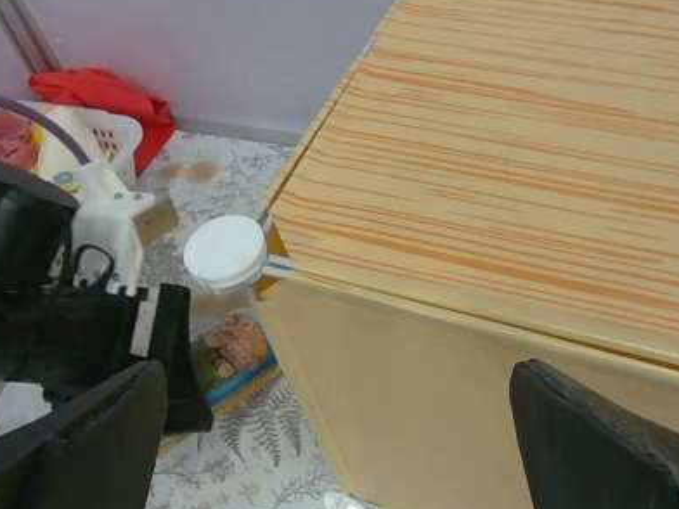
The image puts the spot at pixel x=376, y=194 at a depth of 302 mm.
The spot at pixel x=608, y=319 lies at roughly 240 mm from the camera.
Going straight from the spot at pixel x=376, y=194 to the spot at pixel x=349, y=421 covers 144 mm.
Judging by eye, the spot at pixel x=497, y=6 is 382 mm from the camera.
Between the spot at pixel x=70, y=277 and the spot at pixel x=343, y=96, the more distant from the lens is the spot at pixel x=70, y=277.
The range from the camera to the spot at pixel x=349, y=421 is 379 mm.
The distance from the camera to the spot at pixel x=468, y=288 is 260 mm.
